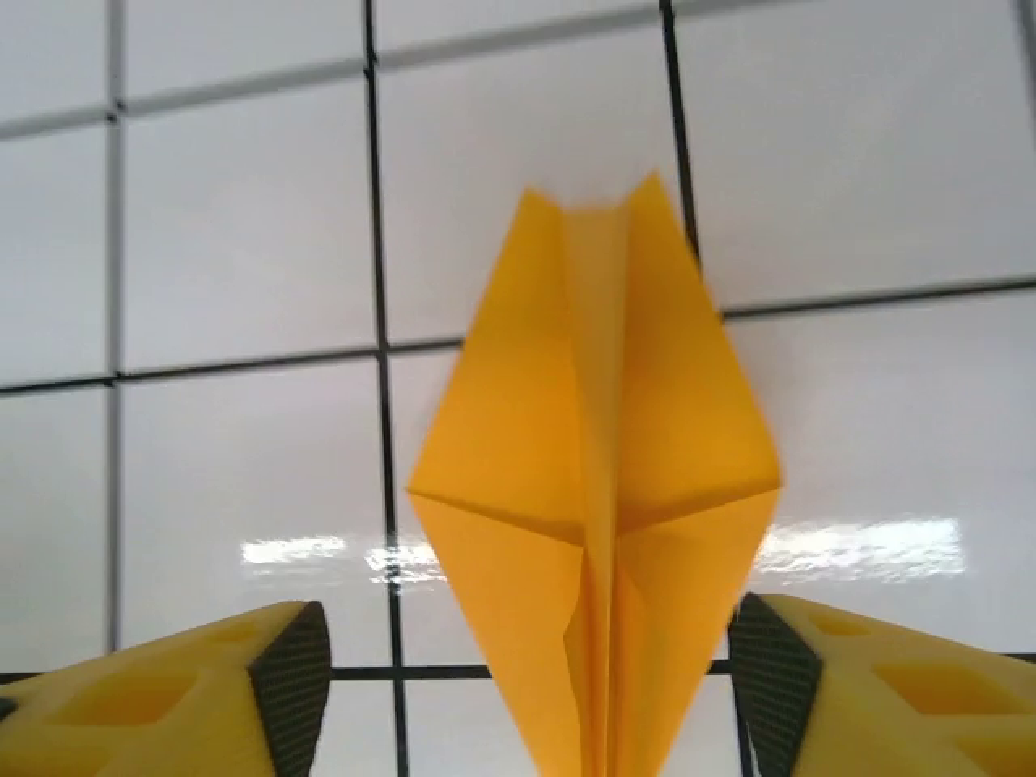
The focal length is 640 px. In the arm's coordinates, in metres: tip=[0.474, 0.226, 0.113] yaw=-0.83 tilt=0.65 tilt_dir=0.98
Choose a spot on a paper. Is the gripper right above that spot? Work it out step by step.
Paper: pixel (594, 484)
Going straight down, the gripper lands at: (585, 567)
Error right in the image ≈ 0.004 m
Error up in the image ≈ 0.024 m
Image right, in the arm's axes = (cos(yaw), sin(yaw)) = (cos(-0.83), sin(-0.83)) = (0.675, -0.738)
Image up, in the arm's axes = (-sin(yaw), cos(yaw)) = (0.738, 0.675)
Move = error right × image right + error up × image up = 0.004 × (0.675, -0.738) + 0.024 × (0.738, 0.675) = (0.020, 0.013) m
Target = tip + move = (0.474, 0.226) + (0.020, 0.013) = (0.494, 0.239) m
Distance to move = √(0.020² + 0.013²) = 0.024 m
Lined up (within 0.02 m)? 0.024 ≥ 0.02, so no
